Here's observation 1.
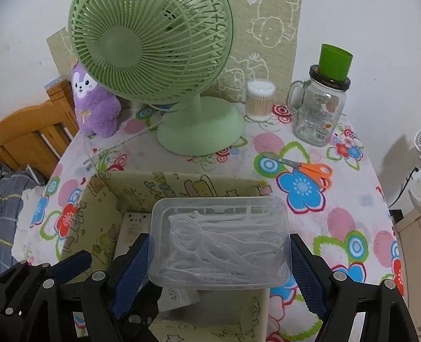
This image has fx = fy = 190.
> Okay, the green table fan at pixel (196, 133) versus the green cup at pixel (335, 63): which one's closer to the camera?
the green cup
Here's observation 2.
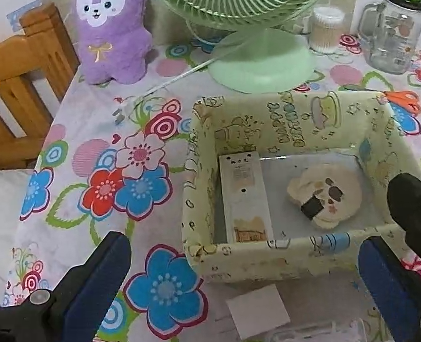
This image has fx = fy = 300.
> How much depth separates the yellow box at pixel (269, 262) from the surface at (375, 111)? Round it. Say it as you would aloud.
seven centimetres
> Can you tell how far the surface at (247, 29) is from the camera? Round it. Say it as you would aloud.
thirty-four centimetres
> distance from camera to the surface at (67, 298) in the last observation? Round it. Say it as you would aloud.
eight centimetres
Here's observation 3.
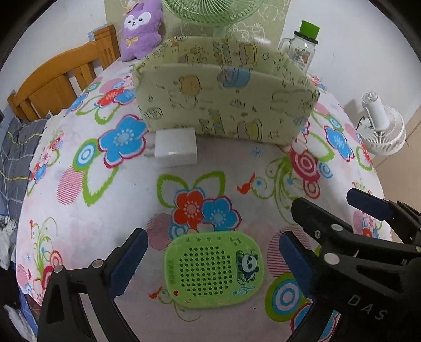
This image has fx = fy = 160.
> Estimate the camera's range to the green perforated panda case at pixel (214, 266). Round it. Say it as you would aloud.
thirteen centimetres
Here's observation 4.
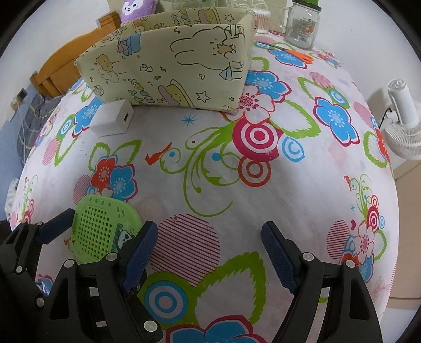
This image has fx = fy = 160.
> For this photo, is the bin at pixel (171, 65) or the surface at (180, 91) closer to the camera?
the bin at pixel (171, 65)
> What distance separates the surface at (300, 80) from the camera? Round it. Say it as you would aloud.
nineteen centimetres
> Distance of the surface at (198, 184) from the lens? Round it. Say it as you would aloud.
fourteen centimetres
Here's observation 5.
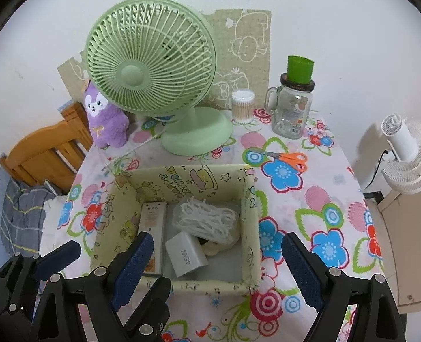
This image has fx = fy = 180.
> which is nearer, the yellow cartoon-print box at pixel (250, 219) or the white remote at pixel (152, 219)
the yellow cartoon-print box
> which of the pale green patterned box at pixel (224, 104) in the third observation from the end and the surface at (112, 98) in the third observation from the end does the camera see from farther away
the surface at (112, 98) in the third observation from the end
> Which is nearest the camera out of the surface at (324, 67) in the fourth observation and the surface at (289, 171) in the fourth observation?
the surface at (289, 171) in the fourth observation
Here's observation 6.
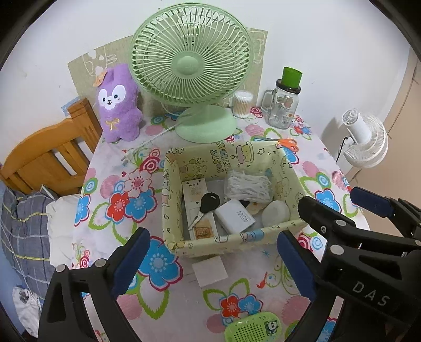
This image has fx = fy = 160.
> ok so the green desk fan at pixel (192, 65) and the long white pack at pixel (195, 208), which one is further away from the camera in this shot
the long white pack
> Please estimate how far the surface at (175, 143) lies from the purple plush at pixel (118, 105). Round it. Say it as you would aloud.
nineteen centimetres
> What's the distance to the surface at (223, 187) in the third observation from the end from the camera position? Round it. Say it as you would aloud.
thirteen centimetres
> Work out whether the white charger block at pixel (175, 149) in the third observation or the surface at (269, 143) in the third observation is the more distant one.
the surface at (269, 143) in the third observation
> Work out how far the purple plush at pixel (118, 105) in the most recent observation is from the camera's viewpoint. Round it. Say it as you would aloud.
thirty-three centimetres
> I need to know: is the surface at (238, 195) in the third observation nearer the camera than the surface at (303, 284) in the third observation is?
no
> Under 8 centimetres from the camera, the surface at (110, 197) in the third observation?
no
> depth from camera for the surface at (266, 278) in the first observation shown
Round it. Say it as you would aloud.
ten centimetres
